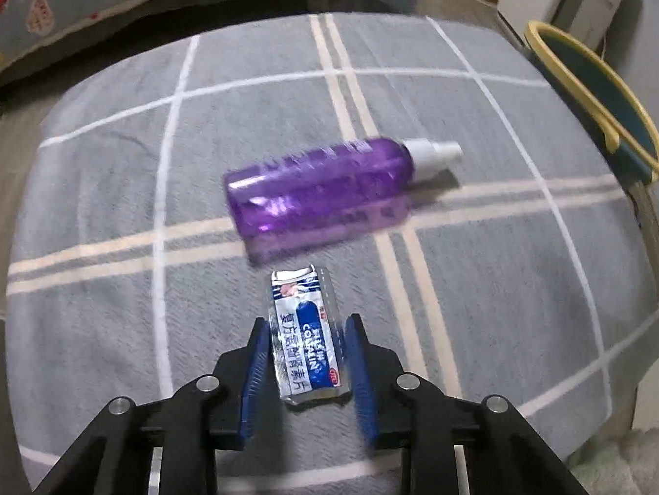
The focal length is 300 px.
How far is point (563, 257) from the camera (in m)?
0.139
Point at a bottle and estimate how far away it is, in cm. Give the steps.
Position in the image: (305, 192)
Edge pixels: (336, 145), (354, 210)
Span in the image = √((354 − 336)² + (210 − 145)²) = 67 px
Physical span ≈ 3.2 cm
Distance from the camera = focal length × physical span ÷ span in the image = 300 × 3.2 ÷ 67 = 14.3 cm
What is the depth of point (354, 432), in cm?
11.2
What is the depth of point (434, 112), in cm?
18.1
